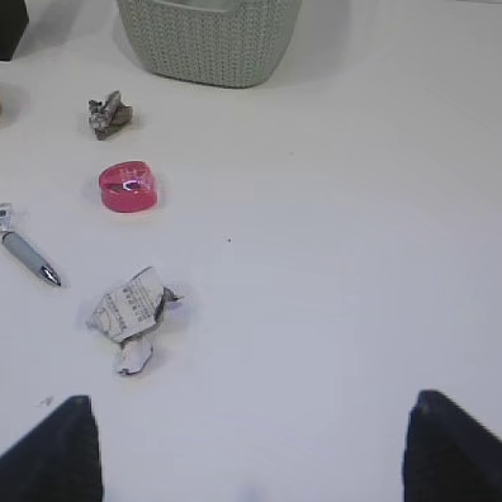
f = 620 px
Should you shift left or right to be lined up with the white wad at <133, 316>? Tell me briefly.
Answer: Left, judging by the image.
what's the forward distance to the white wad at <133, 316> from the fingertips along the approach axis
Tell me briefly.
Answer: Looks like 23.7 centimeters.
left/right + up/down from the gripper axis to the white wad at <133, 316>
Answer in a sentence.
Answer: Go 6.7 centimeters left and 10.3 centimeters down.
